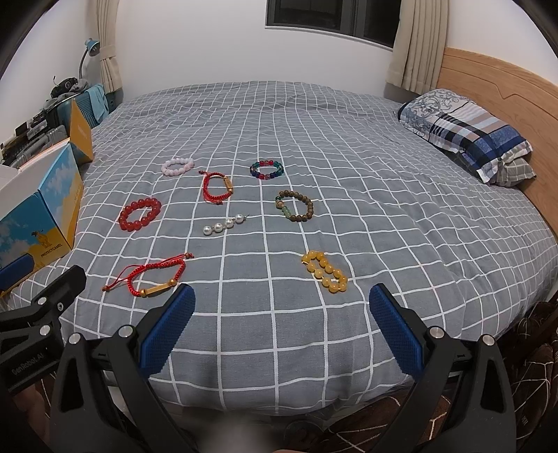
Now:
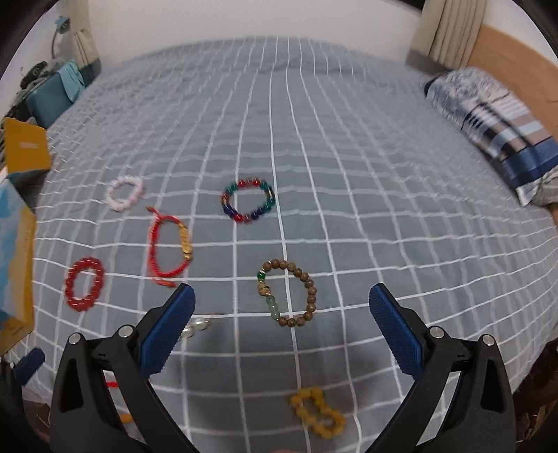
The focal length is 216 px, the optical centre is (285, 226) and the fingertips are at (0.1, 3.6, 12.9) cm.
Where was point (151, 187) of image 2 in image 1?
[199, 164]
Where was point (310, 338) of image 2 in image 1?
[312, 227]
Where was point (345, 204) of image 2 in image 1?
[329, 173]
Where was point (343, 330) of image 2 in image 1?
[333, 226]
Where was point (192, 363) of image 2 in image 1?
[232, 239]
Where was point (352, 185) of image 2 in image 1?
[333, 165]
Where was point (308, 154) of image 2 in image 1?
[303, 151]
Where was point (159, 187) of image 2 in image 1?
[206, 163]
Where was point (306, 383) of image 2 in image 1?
[312, 250]
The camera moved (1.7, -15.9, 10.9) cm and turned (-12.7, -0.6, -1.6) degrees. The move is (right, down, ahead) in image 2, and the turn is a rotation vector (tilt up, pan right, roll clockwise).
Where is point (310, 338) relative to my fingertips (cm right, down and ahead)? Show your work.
Match in image 1: (312, 227)
Lens distortion: too large to triangulate
Estimated depth ~ 17.0 cm
Right of the camera ~ 2.2 cm
Down from the camera ~ 9.8 cm
Offset = (right, down, depth) - fingertips = (2.2, 9.8, 17.0) - (0.1, 3.6, 12.9) = (2.1, 6.2, 4.1) cm
Between the fingers? no
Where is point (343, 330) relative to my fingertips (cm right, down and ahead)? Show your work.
Match in image 1: (333, 226)
Lens distortion: too large to triangulate
Estimated depth ~ 17.6 cm
Right of the camera ~ 5.3 cm
Down from the camera ~ 9.5 cm
Offset = (right, down, depth) - fingertips = (5.3, 9.5, 17.6) - (0.1, 3.6, 12.9) = (5.2, 5.9, 4.7) cm
Between the fingers? no
